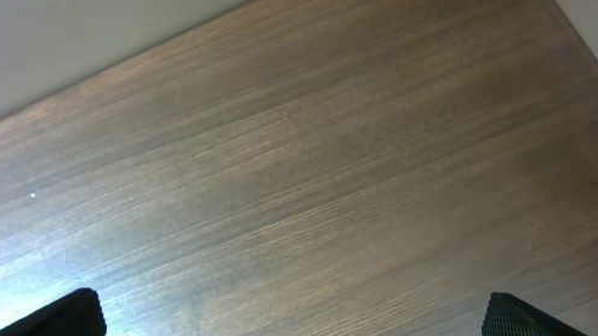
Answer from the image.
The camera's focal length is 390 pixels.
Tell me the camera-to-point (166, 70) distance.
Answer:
44.8 centimeters
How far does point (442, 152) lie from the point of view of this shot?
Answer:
40.0 centimeters
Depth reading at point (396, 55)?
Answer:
42.7 centimeters
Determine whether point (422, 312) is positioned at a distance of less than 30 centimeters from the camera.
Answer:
no
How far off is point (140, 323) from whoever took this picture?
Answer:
39.2 centimeters
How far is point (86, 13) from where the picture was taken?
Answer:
37.7 centimeters
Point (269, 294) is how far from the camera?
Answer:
38.6 centimeters
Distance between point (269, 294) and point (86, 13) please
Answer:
32.6 centimeters
